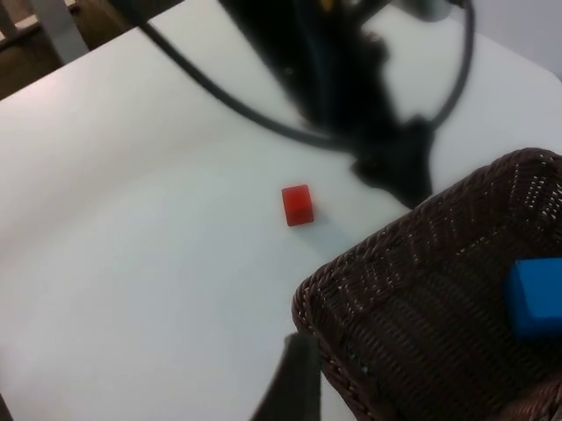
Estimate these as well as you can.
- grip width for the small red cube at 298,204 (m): 0.029
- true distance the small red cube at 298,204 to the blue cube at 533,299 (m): 0.231
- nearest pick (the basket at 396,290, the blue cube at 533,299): blue cube
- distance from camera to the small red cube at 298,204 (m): 0.542
